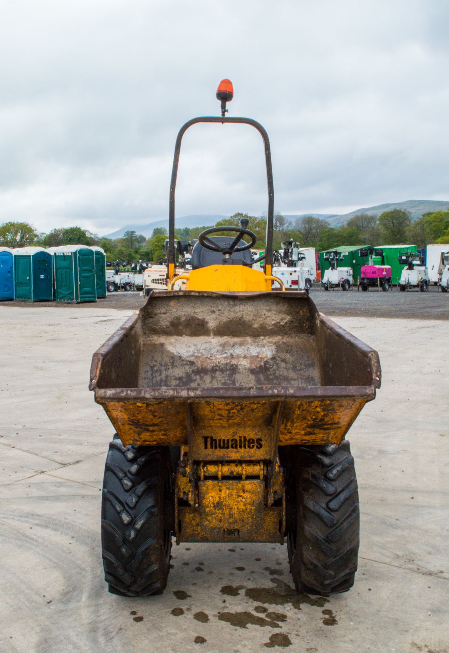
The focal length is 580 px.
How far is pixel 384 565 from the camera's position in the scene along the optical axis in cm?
300

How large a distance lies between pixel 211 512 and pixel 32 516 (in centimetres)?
162

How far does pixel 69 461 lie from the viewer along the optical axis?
4.48 metres

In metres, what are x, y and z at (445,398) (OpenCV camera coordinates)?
(2.44, 0.80, 6.39)

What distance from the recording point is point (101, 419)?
18.7 feet

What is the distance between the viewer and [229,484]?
2402mm

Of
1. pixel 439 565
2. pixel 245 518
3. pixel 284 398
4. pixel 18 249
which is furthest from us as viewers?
pixel 18 249

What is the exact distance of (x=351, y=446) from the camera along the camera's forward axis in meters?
4.85

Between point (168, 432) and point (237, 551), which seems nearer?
point (168, 432)

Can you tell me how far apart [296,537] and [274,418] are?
714 millimetres

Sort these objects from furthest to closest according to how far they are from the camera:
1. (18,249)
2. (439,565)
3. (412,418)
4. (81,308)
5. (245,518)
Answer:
(18,249), (81,308), (412,418), (439,565), (245,518)

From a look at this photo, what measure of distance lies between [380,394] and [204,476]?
466cm

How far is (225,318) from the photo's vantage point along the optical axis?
3.45 metres

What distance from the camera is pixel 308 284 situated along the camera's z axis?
34.5 meters

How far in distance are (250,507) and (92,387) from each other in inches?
34.2

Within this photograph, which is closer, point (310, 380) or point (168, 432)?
point (168, 432)

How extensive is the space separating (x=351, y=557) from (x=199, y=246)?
3397 mm

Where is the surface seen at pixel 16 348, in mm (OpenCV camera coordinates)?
(-3781, 392, 10461)

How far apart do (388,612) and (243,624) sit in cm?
66

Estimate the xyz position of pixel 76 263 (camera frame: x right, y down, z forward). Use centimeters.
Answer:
(-633, -271, 2470)

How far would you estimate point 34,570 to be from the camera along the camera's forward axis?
9.68ft

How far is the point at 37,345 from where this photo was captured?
10781 millimetres

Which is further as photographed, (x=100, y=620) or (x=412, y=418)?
(x=412, y=418)
